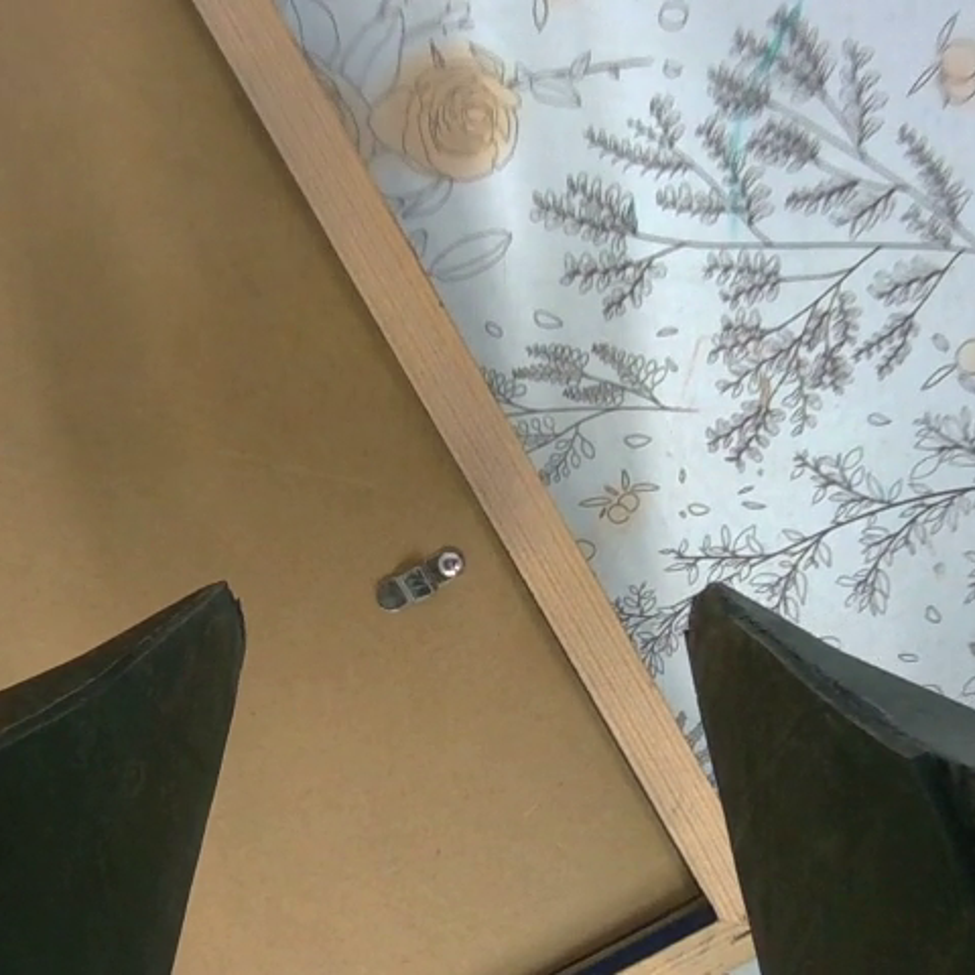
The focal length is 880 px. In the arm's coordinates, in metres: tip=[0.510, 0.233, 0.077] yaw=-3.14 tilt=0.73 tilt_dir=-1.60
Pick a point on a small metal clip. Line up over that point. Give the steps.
Small metal clip: at (407, 588)
Where the gripper would land: (458, 530)
Error right in the image ≈ -0.013 m
Error up in the image ≈ -0.014 m
Image right, in the arm's axes = (cos(yaw), sin(yaw)) = (cos(-3.14), sin(-3.14)) = (-1.000, -0.002)
Image up, in the arm's axes = (-sin(yaw), cos(yaw)) = (0.002, -1.000)
Move = error right × image right + error up × image up = -0.013 × (-1.000, -0.002) + (-0.014) × (0.002, -1.000) = (0.013, 0.014) m
Goal = tip + move = (0.510, 0.233) + (0.013, 0.014) = (0.523, 0.247) m
Distance to move = √(0.013² + 0.014²) = 0.019 m
Lined up before moving (within 0.02 m)? 0.019 < 0.02, so yes
